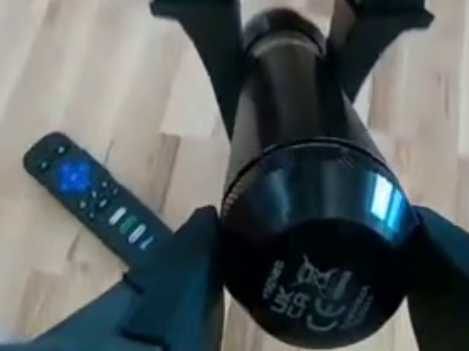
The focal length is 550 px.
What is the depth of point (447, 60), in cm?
54.5
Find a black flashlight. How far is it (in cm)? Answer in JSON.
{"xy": [298, 178], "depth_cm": 9.3}
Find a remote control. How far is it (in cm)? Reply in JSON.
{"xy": [99, 195], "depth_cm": 42.3}
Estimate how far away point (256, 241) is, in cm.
8.9
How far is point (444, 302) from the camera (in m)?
0.086
